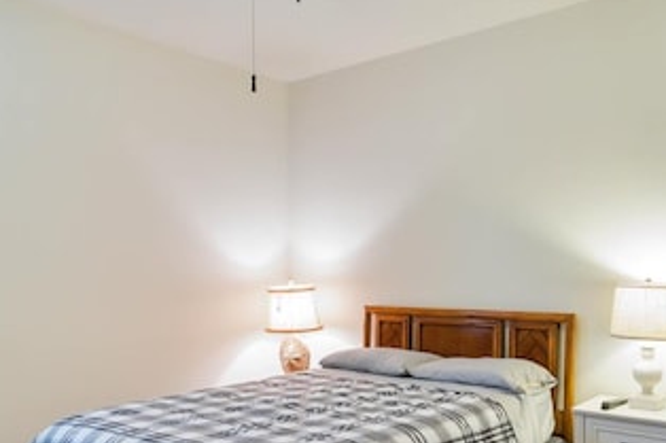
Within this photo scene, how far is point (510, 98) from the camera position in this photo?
3626 millimetres

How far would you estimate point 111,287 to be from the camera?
12.8ft

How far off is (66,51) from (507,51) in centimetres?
243

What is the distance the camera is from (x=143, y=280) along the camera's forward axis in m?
4.04

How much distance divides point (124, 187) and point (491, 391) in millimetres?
2457

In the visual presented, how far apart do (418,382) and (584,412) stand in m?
0.87

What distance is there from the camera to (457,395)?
9.31 feet

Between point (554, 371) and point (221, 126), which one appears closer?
point (554, 371)

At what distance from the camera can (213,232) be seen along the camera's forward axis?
175 inches

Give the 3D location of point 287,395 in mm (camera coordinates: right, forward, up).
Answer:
(-211, 3030, -840)

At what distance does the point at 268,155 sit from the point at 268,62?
650mm

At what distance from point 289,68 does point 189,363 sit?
2117 mm

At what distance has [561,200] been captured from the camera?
3340 mm

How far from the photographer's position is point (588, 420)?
270 cm

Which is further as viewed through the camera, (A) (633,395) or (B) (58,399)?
(B) (58,399)

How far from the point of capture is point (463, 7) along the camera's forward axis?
3.48 metres

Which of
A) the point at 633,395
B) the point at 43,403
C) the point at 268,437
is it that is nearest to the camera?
the point at 268,437

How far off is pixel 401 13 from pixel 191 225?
188 centimetres

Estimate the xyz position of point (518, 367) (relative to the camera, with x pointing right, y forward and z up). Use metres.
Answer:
(0.93, 3.03, -0.73)

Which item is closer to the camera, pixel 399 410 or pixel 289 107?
pixel 399 410

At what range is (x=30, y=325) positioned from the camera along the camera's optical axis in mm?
3560

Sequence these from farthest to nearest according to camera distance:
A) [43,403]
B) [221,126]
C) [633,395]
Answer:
[221,126]
[43,403]
[633,395]

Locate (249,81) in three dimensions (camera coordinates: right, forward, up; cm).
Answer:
(-55, 473, 95)
